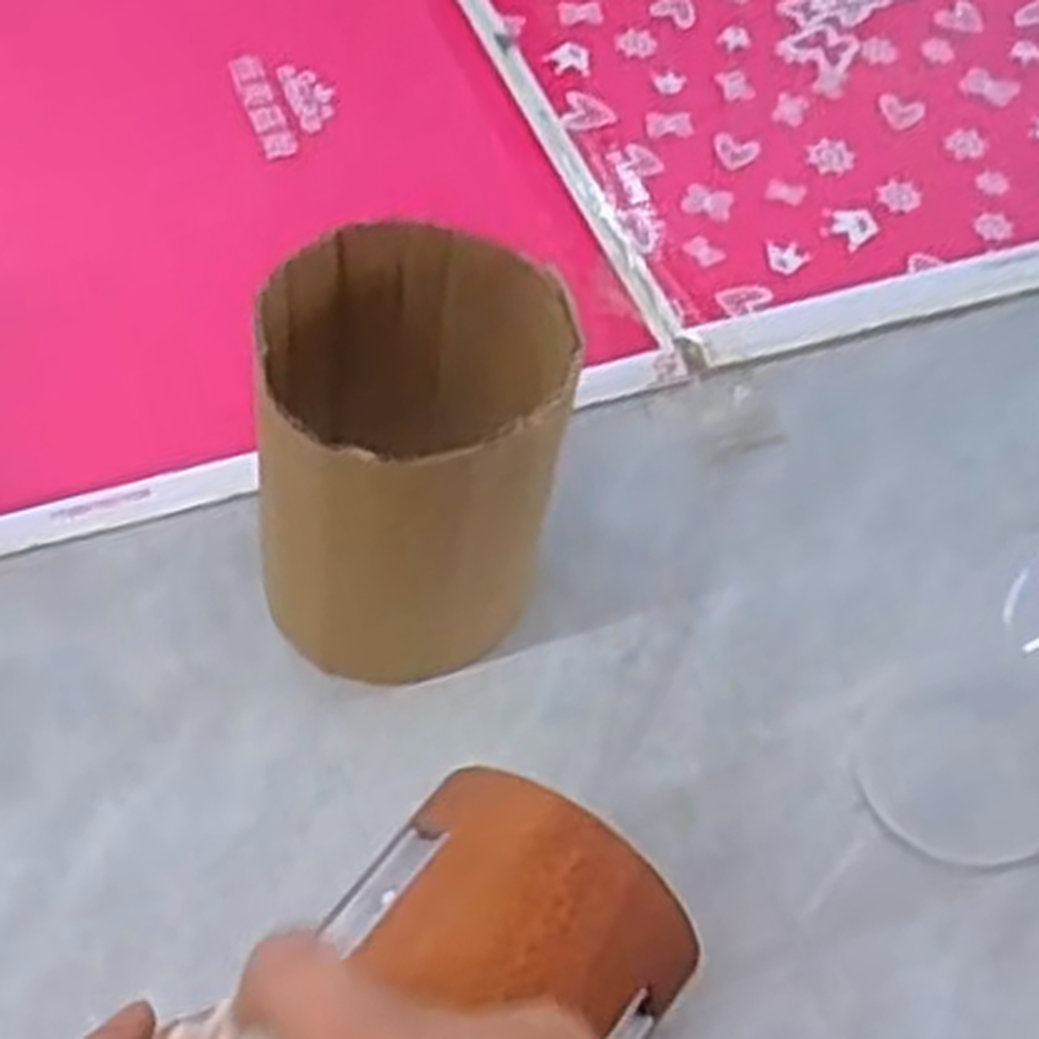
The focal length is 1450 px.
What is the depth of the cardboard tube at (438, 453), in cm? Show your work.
Endpoints: (417, 220), (417, 683)
Physical size: about 13.4 cm
Size in pixels = 683 - 220 = 463 px
Distance = focal length * physical size / size in pixels = 1450 * 13.4 / 463 = 42.0 cm
